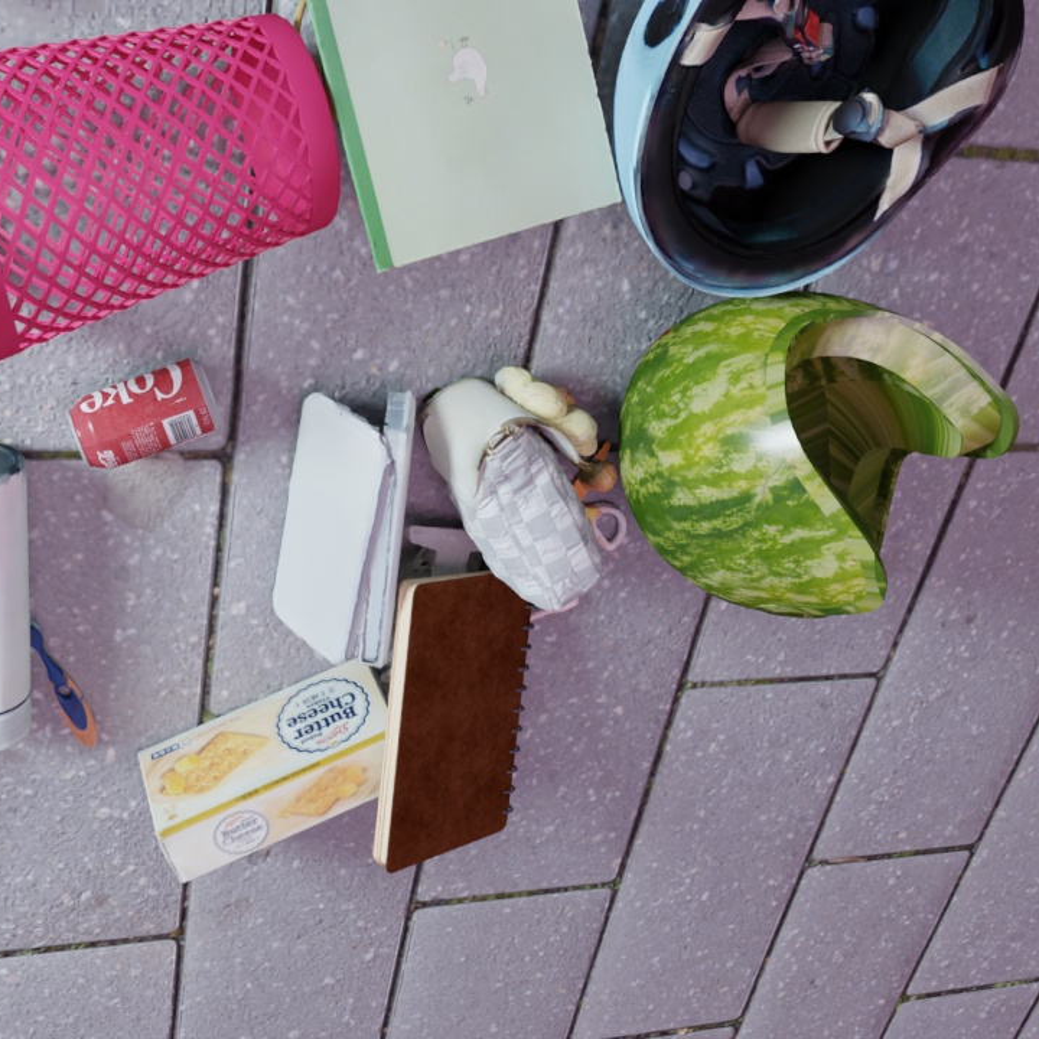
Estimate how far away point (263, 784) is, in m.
1.04
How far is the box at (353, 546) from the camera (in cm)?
97.7
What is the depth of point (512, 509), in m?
0.93
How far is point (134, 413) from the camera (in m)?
0.88
